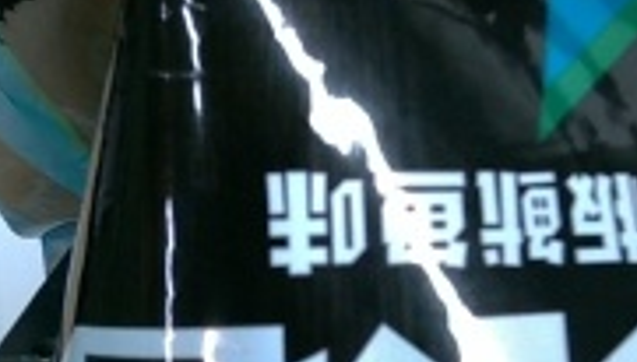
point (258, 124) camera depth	63 mm.
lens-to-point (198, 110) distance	63 mm.
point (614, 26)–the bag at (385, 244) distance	28 mm.
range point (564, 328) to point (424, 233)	14 mm.
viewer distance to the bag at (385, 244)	64 mm.
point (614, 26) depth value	69 mm.
